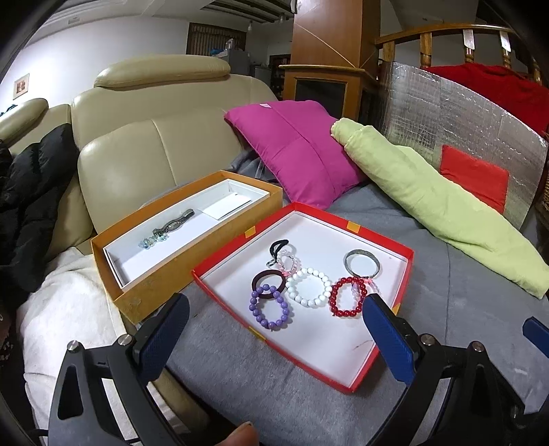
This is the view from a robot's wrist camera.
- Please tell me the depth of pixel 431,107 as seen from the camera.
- 25.8 in.
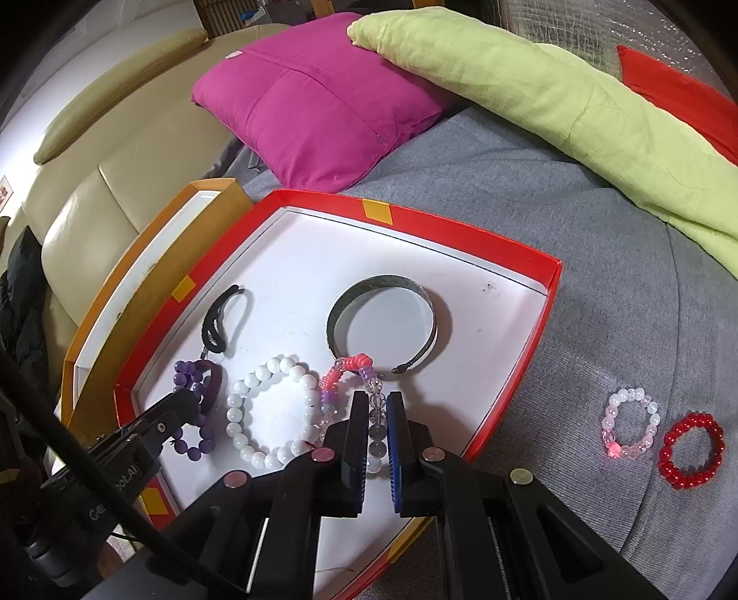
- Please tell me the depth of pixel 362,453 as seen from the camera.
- 3.0 in.
